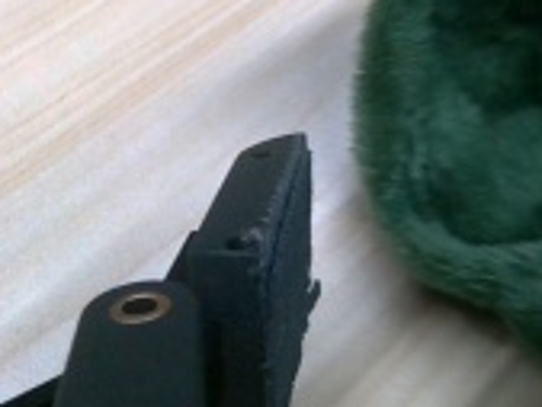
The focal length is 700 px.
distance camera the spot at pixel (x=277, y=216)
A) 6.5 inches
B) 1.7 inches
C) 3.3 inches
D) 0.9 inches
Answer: C
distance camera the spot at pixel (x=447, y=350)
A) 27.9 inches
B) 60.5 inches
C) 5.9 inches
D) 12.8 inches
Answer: C
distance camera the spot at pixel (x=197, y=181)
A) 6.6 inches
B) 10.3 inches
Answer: A
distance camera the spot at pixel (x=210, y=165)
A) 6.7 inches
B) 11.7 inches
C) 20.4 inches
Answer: A
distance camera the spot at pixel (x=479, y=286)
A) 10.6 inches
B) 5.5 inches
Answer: B
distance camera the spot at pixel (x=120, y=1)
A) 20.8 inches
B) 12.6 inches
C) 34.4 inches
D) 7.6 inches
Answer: D
